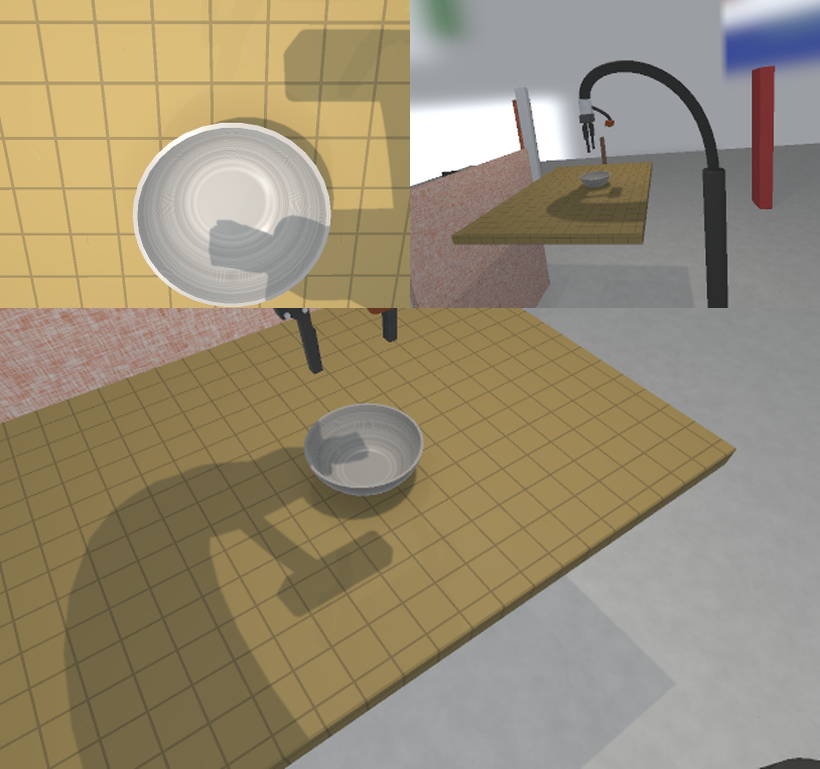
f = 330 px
Point 30,275 — depth?
[a] 10.9 inches
[b] 21.3 inches
Answer: [a]
The bowl at 232,215 — depth?
[a] 19.6 inches
[b] 9.8 inches
[c] 2.4 inches
[d] 4.9 inches
Answer: [b]
Point 239,66 — depth?
[a] 17.9 inches
[b] 4.7 inches
[c] 9.2 inches
[d] 2.4 inches
Answer: [c]
Point 137,116 — depth?
[a] 4.9 inches
[b] 9.7 inches
Answer: [b]
Point 236,297 — depth?
[a] 4.2 inches
[b] 8.9 inches
Answer: [b]
